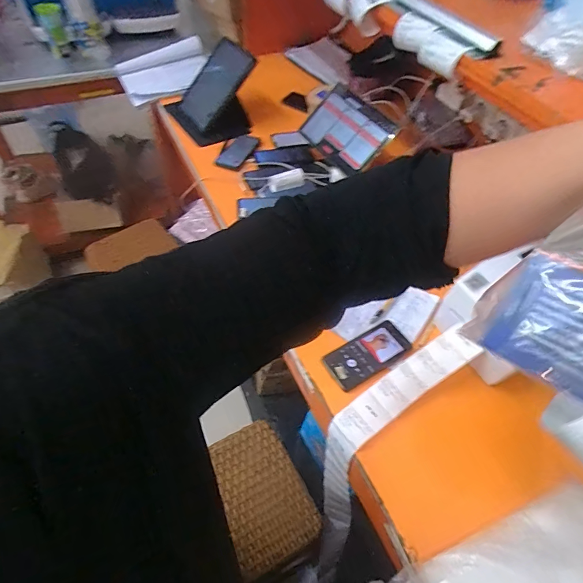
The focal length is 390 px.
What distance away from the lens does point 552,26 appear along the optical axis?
0.576 m

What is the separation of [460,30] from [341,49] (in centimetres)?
103.6

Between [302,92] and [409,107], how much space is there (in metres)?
0.370

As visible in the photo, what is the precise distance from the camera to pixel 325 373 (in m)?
0.703

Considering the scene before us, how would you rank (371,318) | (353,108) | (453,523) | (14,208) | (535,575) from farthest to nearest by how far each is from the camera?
(14,208) → (353,108) → (371,318) → (453,523) → (535,575)

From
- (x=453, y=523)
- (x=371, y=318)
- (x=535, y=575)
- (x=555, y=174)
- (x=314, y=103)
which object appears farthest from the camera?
(x=314, y=103)

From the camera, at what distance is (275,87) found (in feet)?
3.887

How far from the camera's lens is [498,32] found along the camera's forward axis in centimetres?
81.6

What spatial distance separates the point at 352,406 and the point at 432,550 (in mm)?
224

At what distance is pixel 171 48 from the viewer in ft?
4.572

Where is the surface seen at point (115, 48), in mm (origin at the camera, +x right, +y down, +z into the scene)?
(-710, -977, 1550)

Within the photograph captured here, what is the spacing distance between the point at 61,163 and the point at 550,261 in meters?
2.552

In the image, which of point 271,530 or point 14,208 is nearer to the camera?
point 271,530

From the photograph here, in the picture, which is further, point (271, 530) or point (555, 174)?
point (271, 530)

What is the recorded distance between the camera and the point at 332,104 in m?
1.024

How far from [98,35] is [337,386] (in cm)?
163.8

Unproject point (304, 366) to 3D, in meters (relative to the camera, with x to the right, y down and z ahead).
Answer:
(0.024, 0.138, 0.710)

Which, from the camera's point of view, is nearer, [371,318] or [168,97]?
[371,318]

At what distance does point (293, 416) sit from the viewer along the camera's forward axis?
134.8cm

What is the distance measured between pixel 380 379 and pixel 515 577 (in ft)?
1.022

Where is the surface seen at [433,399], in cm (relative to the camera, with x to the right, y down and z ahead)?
(24.9, 18.8, 67.4)

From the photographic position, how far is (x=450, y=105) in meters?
1.086

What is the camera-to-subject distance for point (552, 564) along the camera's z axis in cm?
50.3
